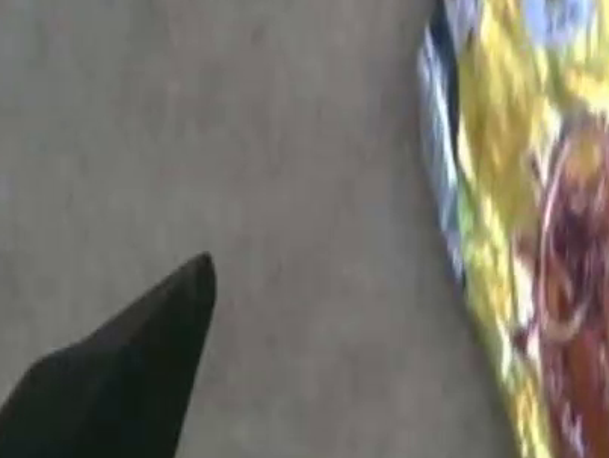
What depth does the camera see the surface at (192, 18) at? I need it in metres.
approx. 0.215 metres
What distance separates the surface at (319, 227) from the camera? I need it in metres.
approx. 0.211 metres
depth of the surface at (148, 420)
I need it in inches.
approx. 4.4 inches
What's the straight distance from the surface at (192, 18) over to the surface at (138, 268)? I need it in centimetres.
approx. 5.3 centimetres
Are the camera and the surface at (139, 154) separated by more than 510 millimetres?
no
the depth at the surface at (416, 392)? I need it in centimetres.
approx. 20.8 centimetres
